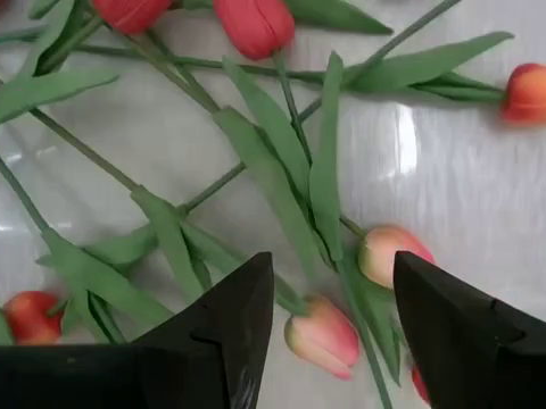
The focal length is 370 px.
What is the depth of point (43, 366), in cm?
3.4
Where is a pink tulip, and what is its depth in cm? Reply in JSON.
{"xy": [321, 336], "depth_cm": 19.8}
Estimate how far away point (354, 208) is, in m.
0.222
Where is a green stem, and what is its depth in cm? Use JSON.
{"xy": [278, 58], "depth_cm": 20.4}
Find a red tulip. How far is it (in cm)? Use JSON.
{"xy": [257, 22], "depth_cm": 18.4}
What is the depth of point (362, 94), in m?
0.217
